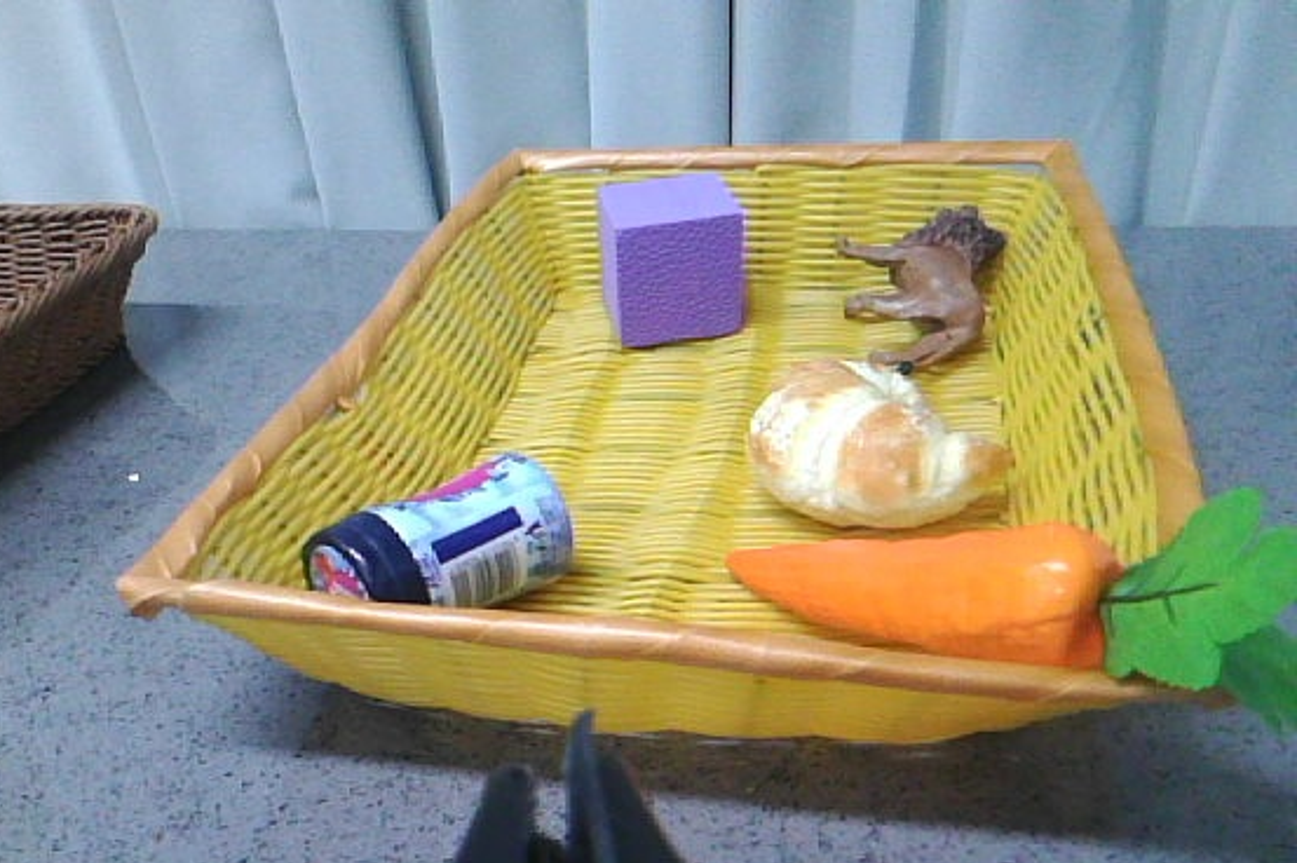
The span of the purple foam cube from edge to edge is 6.4 centimetres.
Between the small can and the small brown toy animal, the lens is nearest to the small can.
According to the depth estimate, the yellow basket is 54.2 centimetres from the camera.
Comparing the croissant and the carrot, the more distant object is the croissant.
